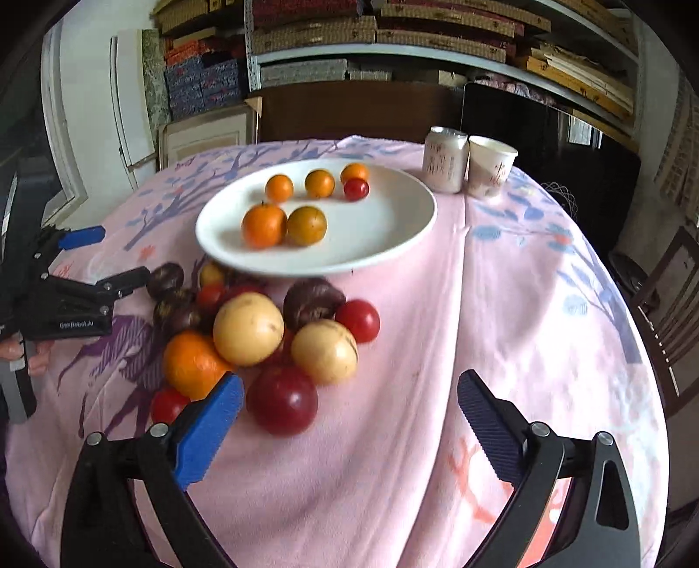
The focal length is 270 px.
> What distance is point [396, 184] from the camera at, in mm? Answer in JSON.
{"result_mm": 313}
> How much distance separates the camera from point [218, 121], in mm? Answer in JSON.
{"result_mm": 950}
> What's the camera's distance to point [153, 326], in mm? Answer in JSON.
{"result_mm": 192}
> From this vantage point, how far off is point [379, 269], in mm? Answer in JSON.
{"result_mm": 237}
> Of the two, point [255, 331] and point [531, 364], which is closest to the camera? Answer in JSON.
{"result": "point [255, 331]"}
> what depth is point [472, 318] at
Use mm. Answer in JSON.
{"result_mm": 194}
